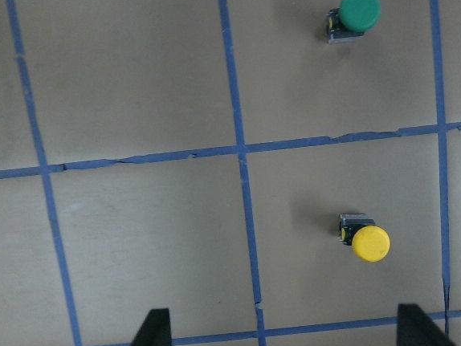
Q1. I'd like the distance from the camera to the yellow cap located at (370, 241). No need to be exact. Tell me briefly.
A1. The yellow cap located at (370, 241) appears at a camera distance of 0.38 m.

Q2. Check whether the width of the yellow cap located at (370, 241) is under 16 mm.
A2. no

